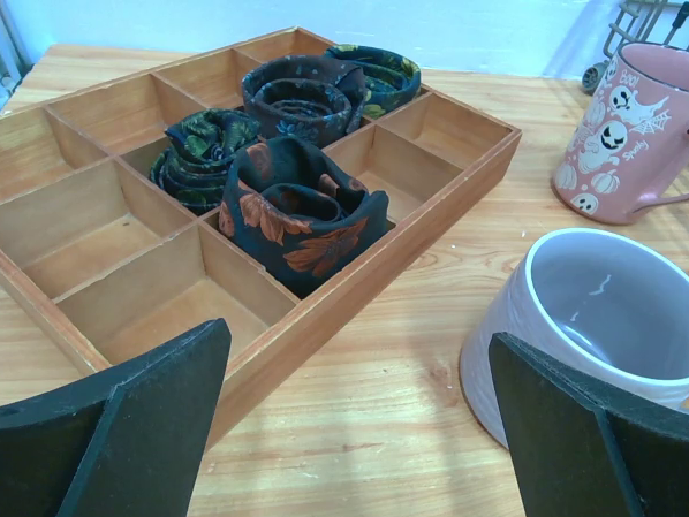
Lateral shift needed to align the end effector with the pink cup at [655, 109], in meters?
Estimate: 0.198m right.

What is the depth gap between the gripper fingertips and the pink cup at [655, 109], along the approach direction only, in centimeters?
20.8cm along the approach axis.

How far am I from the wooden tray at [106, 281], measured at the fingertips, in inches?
Approximately 5.8in.

